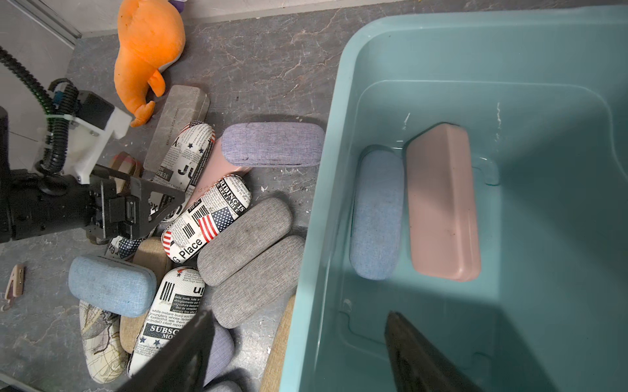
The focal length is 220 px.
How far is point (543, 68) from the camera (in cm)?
17.5
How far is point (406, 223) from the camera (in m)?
0.300
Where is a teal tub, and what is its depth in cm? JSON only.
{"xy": [522, 76], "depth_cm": 18.5}
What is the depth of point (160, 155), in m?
0.388
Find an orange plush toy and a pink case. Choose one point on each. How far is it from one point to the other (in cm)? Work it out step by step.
Orange plush toy: pixel (151, 33), depth ≈ 40.0 cm
Pink case: pixel (439, 172), depth ≈ 24.2 cm
Difference across the image ≈ 49.4 cm
Depth difference = 40.0 - 24.2 = 15.8 cm
Straight-line distance = √(difference across the image² + depth difference²) = √(49.4² + 15.8²) = 51.9 cm
